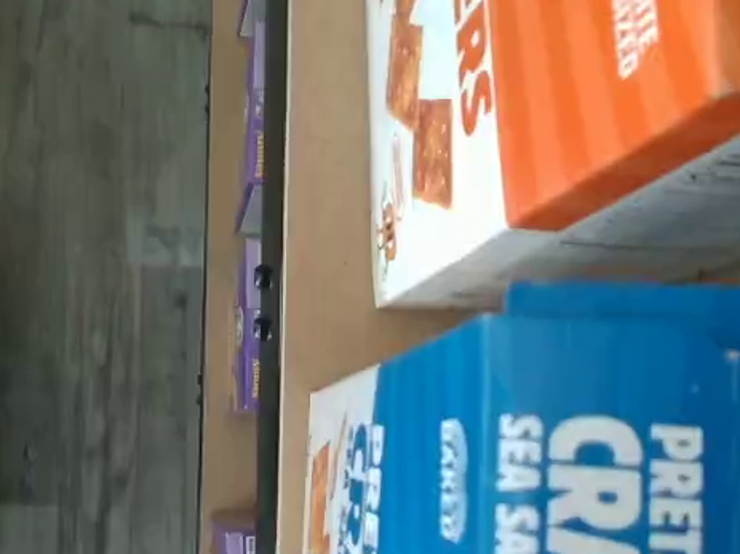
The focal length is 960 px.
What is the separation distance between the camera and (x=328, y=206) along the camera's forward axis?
1.083 feet

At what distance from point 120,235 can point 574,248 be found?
87.2 centimetres

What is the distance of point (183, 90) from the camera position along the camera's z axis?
1.074 meters

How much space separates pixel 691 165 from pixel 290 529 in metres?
0.201

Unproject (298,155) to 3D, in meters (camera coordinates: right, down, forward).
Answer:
(-0.024, -0.041, 0.331)

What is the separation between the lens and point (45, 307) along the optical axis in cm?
100.5

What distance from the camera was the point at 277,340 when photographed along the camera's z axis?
34.6 cm

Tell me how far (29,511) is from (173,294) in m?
0.262

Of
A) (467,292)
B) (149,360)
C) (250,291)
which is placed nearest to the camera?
(467,292)

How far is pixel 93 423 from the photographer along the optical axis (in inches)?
39.12

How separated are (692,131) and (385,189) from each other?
0.569 feet

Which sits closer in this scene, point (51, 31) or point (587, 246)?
point (587, 246)

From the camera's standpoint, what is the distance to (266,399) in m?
0.362

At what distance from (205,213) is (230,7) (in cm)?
21.6

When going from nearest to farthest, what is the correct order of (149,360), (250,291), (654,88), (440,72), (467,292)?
(654,88) < (440,72) < (467,292) < (250,291) < (149,360)

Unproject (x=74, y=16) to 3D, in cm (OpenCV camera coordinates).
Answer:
(-31.6, -27.7, 106.3)

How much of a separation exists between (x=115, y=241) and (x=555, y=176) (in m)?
0.908

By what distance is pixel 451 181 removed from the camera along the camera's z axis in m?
0.238

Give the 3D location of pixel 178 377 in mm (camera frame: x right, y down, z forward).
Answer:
(-203, 107, 1020)

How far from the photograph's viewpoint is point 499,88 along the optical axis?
20.2 cm

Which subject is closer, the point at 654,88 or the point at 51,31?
the point at 654,88

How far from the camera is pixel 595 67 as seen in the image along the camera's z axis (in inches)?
6.23
